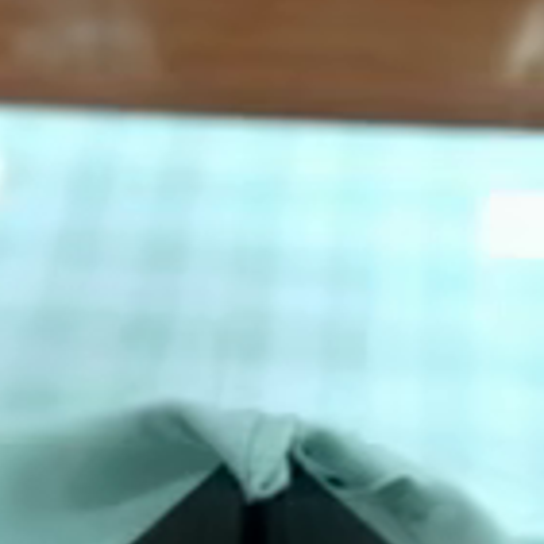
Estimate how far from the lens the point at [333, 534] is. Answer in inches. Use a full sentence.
From the viewpoint of this photo, the point at [333, 534] is 5.8 inches away.
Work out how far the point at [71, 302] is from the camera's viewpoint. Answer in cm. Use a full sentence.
The camera is separated from the point at [71, 302] by 73.2 centimeters.
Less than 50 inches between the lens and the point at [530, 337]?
Yes.
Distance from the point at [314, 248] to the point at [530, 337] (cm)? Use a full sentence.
Between the point at [530, 337] and the point at [314, 248], the distance is 18.8 centimeters.
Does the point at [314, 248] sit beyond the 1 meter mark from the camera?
No.
